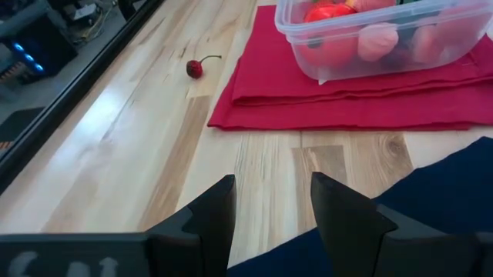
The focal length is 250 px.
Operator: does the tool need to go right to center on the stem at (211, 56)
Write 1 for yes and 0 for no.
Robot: 0
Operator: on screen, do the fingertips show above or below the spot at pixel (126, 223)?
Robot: above
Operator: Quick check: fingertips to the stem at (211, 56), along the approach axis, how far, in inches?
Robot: 10.7 inches
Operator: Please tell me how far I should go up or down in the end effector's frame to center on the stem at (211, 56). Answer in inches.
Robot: up by 1.9 inches
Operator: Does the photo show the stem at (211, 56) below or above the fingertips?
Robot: above
